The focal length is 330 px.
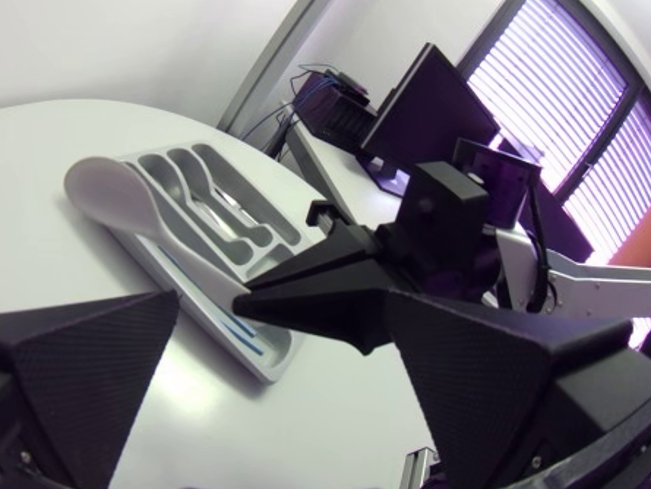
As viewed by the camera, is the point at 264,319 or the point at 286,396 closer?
the point at 264,319

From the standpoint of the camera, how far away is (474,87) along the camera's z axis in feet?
6.187

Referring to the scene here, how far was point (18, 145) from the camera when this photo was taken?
1.059 feet

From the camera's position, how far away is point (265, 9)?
857mm

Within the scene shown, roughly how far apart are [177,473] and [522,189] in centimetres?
37.1

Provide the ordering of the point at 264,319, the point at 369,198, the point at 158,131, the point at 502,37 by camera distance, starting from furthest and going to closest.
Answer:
1. the point at 502,37
2. the point at 369,198
3. the point at 158,131
4. the point at 264,319

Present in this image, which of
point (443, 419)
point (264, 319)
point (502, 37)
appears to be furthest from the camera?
point (502, 37)

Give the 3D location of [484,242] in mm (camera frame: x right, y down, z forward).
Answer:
(112, 0, 214)

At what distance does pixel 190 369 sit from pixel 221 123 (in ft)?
2.220

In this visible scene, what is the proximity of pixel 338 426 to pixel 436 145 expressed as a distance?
3.752 feet

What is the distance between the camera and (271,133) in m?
1.474

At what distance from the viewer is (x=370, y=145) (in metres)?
1.102

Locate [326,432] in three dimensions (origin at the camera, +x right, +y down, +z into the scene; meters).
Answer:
(0.009, 0.241, 0.378)

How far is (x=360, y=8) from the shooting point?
1.560 m

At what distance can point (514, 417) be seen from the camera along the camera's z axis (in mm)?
50

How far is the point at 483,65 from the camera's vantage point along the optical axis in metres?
1.803

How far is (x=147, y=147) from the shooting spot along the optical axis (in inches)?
21.22

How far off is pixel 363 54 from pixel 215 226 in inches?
71.65

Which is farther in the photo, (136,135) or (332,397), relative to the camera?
(136,135)

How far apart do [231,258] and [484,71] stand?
7.063 ft

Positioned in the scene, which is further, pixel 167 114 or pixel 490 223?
pixel 167 114

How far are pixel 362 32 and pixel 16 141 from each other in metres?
1.987

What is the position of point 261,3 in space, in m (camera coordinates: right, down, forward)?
(-0.176, -0.737, 0.810)
